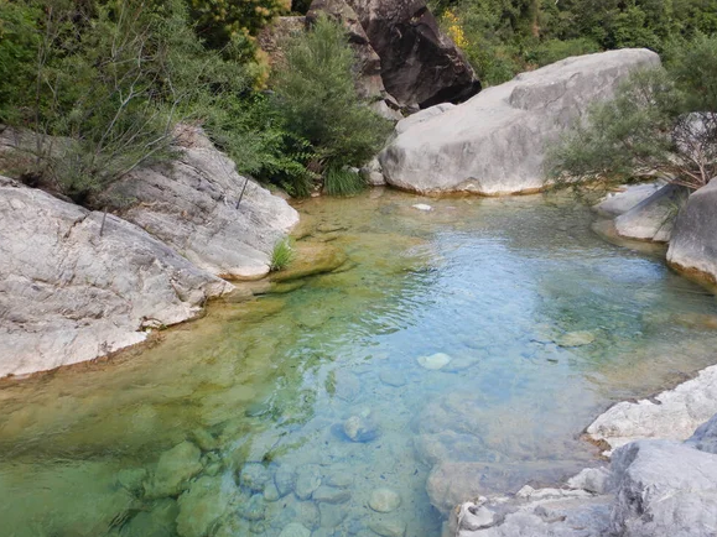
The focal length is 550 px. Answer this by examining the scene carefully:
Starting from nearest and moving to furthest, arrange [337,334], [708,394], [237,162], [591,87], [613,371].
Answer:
[708,394]
[613,371]
[337,334]
[237,162]
[591,87]

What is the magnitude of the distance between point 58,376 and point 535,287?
6.47m

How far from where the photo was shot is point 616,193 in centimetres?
1386

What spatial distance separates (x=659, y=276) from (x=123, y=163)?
846 cm

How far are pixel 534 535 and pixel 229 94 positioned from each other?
37.2 ft

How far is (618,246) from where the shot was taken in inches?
409

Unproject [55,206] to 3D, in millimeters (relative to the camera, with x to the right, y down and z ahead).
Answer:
(-3782, -780, 6878)

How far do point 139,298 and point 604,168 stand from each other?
8.72 meters

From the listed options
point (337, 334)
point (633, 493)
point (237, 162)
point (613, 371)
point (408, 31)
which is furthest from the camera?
point (408, 31)

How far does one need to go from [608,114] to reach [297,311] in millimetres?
7367

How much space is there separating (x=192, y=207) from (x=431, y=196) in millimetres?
8415

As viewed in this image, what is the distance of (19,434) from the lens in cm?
490

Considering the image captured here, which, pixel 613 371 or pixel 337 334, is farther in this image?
pixel 337 334

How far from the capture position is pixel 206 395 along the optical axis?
18.5ft

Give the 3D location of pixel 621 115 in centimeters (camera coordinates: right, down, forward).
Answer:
(505, -295, 1068)

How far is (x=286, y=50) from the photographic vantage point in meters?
15.3

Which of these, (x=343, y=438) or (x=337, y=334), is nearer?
(x=343, y=438)

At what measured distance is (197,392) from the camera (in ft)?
18.7

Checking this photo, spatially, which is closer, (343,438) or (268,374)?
(343,438)

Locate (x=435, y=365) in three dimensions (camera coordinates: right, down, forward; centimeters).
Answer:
(87, 110, 626)

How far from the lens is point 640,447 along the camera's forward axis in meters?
2.82

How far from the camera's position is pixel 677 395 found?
5092mm

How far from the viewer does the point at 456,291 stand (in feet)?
27.5
